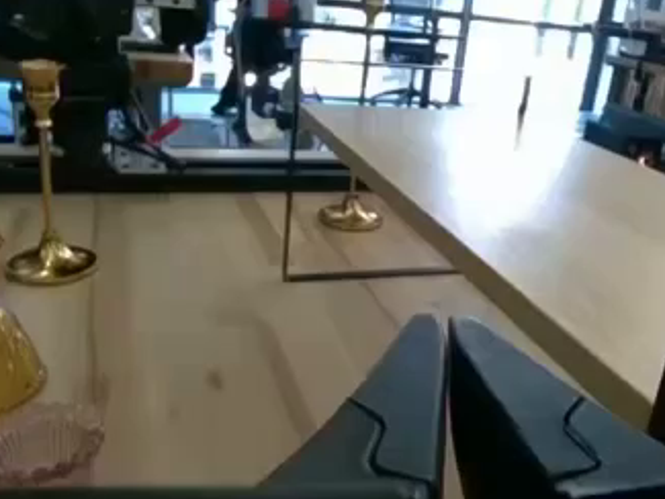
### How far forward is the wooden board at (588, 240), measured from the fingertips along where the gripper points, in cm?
17.2

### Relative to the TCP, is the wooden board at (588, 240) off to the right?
yes

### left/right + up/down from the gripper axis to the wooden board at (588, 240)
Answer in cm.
7.2 right, then 4.7 down

